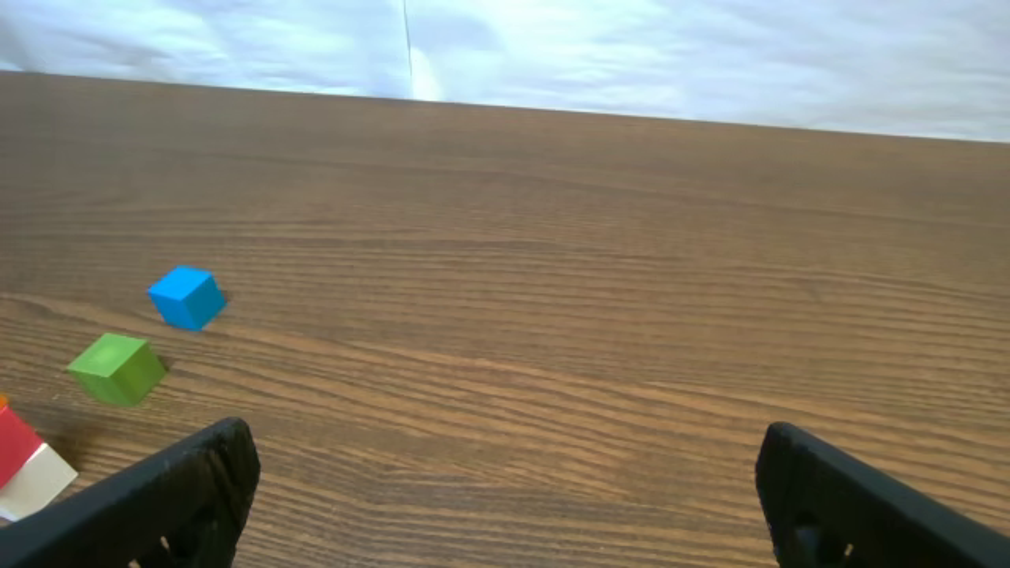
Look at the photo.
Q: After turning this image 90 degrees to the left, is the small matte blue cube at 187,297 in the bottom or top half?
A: bottom
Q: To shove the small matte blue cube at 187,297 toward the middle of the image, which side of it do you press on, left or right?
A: left
